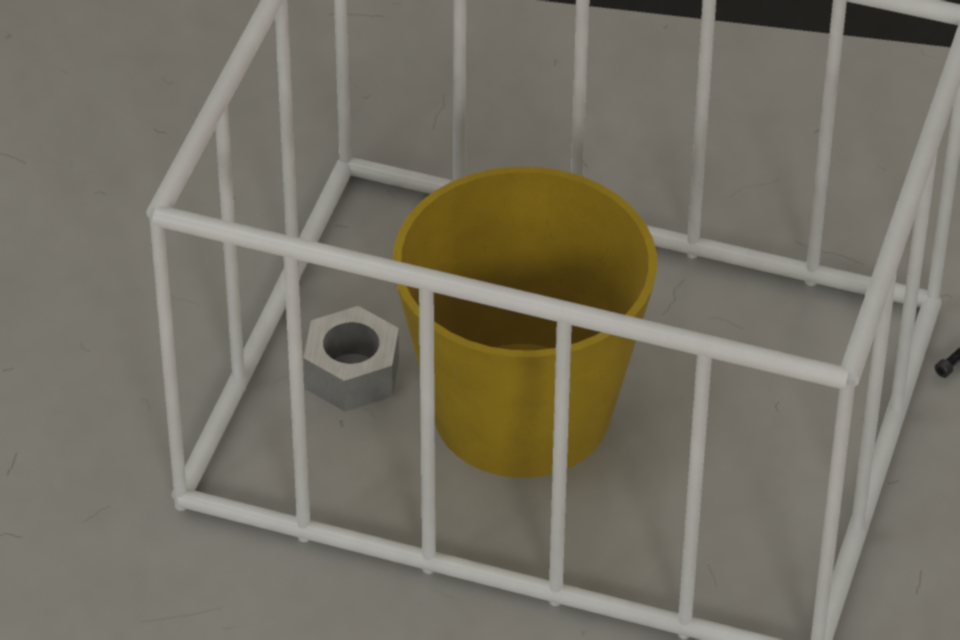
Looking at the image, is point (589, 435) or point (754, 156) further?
point (754, 156)

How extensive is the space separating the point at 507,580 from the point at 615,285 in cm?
11.6

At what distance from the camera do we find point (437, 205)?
4.187ft

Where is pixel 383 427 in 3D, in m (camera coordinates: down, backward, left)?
(0.039, -1.306, 0.035)

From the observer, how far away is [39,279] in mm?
1355

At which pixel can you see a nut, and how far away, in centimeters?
(351,339), 132.4 centimeters

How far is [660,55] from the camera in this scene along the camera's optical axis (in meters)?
1.440

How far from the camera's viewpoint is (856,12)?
2814 mm

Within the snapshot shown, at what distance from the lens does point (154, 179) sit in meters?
1.391

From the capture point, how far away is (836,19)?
1.257 meters

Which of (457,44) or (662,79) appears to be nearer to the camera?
(457,44)

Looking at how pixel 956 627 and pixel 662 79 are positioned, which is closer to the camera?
pixel 956 627

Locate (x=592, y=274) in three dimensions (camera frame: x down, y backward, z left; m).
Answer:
(-0.016, -1.298, -0.040)

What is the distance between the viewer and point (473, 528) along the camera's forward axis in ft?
4.179

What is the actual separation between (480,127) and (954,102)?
0.219 metres

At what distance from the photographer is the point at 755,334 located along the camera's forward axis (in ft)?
4.388

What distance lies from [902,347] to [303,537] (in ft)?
0.723

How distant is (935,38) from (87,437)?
1.592 metres
